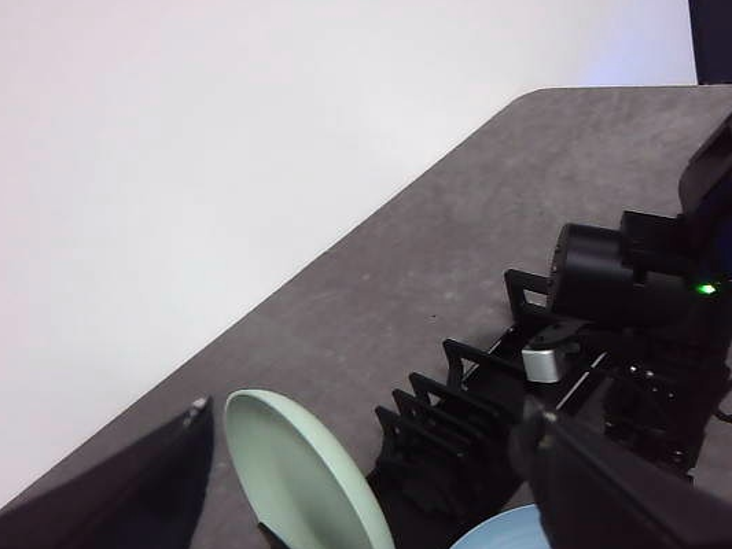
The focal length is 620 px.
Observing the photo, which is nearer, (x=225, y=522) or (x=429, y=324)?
(x=225, y=522)

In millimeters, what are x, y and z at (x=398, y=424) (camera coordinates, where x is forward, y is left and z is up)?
(538, -29, -131)

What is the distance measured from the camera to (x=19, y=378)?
750 millimetres

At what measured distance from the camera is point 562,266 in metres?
0.397

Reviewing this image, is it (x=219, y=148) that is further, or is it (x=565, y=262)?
(x=219, y=148)

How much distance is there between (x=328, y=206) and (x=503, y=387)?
1.636ft

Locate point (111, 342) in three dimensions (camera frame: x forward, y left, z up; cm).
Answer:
(80.9, 32.8, -8.8)

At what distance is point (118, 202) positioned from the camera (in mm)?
773

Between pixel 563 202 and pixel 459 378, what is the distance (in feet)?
1.167

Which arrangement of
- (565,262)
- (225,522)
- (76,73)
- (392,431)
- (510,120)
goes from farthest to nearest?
(510,120)
(76,73)
(225,522)
(392,431)
(565,262)

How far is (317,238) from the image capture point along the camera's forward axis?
0.974 meters

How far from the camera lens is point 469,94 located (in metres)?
1.109

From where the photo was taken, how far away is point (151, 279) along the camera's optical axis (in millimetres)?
822

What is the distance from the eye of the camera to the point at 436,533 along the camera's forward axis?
510mm

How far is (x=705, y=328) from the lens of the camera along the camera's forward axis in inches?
14.76

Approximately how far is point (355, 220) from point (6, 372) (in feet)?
1.739

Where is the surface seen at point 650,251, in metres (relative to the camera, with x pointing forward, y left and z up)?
(0.377, -0.171, 0.014)

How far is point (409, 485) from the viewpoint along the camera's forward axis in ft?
1.798

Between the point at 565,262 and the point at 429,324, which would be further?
the point at 429,324

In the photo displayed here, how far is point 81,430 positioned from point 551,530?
820 millimetres

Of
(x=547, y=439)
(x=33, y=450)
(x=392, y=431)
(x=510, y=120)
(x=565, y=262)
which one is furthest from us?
(x=510, y=120)

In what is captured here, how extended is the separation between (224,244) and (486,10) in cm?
61.4

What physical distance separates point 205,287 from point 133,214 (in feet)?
0.468
